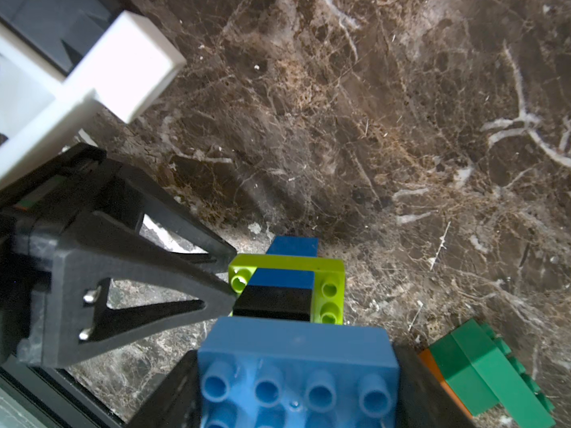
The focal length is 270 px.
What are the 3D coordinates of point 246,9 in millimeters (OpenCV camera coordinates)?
(-25, -126, 177)

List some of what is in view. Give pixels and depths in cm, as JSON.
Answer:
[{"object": "blue brick", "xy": [297, 369], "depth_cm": 8.5}]

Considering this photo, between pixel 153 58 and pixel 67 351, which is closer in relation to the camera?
pixel 153 58

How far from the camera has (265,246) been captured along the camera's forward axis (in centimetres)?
20.7

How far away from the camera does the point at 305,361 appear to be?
8.5 centimetres

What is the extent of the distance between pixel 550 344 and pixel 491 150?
142 millimetres

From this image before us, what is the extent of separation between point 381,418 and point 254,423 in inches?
1.57

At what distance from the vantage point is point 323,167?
18.9 cm

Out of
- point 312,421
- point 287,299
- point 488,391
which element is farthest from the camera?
point 488,391

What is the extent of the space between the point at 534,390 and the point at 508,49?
0.662ft

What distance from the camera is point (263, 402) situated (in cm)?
8.3

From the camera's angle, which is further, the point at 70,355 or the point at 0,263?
the point at 70,355

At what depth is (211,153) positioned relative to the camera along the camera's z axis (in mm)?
199

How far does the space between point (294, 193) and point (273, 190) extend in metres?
0.016

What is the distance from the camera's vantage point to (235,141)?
19.5 cm

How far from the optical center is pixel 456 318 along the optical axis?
196 millimetres

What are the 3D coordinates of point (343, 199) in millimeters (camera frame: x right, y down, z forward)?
(42, -10, 191)

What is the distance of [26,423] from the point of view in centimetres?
27.2
